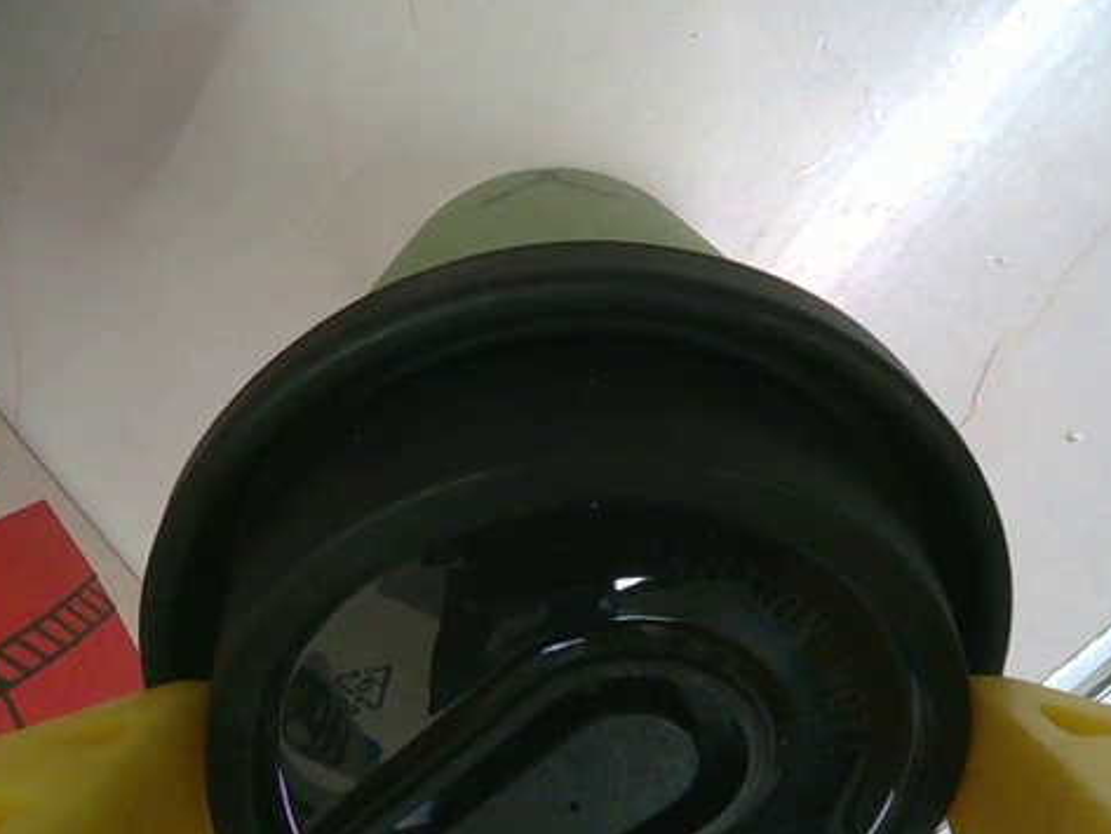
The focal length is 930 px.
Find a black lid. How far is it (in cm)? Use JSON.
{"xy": [583, 576], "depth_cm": 7.4}
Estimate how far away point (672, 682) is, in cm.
7.7
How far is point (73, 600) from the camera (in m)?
0.192
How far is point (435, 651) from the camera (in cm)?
7.6
